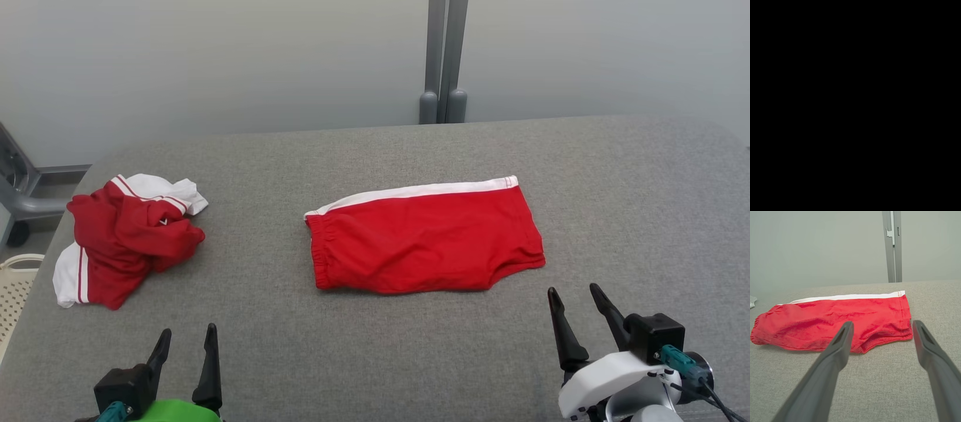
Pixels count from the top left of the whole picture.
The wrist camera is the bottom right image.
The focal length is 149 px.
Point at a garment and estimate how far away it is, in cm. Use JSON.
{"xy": [830, 323], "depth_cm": 29.2}
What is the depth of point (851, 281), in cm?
84.1
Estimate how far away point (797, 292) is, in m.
0.517
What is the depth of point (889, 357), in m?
0.241
